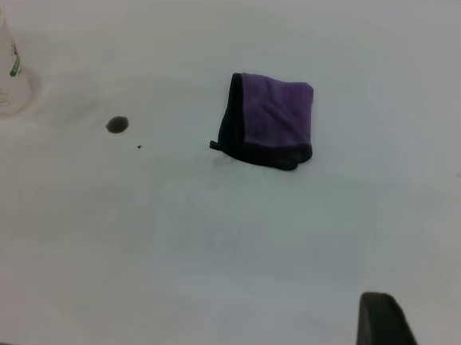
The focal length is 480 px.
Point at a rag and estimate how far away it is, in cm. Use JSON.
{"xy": [271, 122], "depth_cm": 58.5}
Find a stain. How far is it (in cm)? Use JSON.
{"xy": [117, 123], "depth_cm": 59.7}
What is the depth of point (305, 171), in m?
0.563
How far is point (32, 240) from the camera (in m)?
0.516
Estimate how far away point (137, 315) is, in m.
0.475
